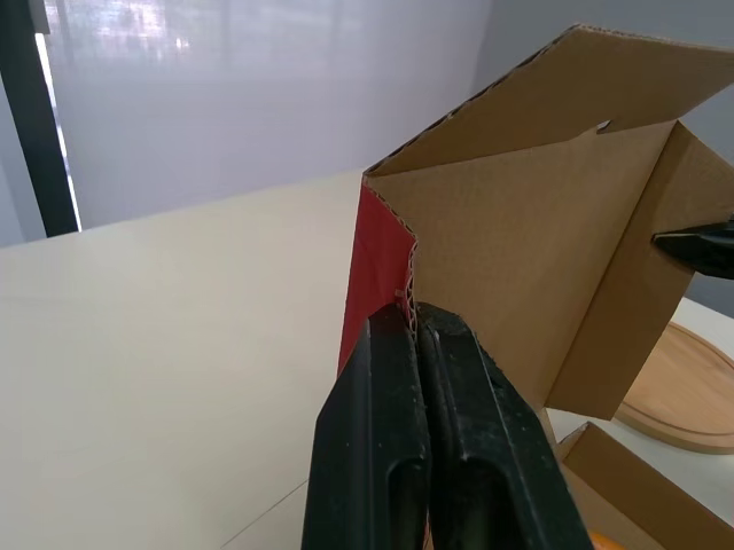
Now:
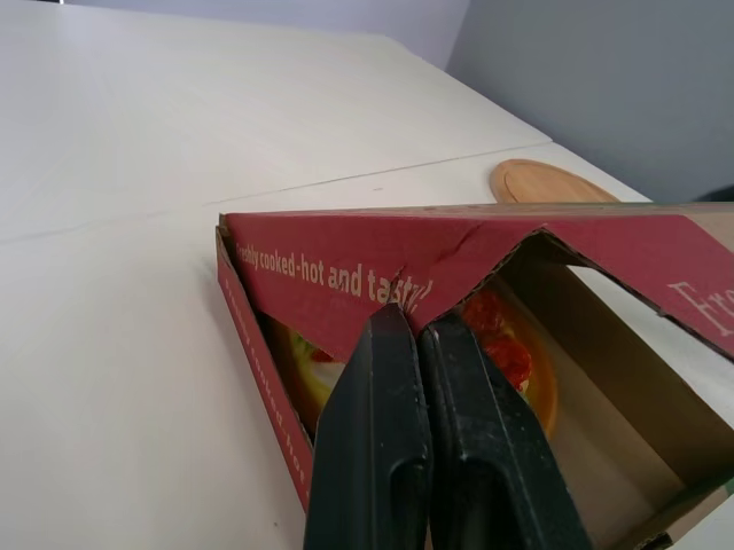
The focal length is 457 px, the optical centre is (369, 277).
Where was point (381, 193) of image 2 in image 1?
hidden
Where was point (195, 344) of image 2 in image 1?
out of view
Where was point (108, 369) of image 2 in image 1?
out of view
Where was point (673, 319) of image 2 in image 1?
on the gripper
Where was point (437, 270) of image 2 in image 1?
moved
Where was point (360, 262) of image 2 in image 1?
moved
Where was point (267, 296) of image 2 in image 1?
out of view
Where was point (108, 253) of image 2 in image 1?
out of view
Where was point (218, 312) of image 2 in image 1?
out of view
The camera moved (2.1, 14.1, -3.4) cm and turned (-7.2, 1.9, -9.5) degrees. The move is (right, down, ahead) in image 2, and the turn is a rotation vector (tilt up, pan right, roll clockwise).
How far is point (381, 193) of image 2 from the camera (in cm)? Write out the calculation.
Match in image 1: hidden, so can't triangulate
Estimated depth ≈ 40.0 cm
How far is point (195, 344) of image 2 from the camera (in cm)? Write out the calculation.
Match in image 1: out of view, so can't triangulate
Estimated depth ≈ 22.8 cm
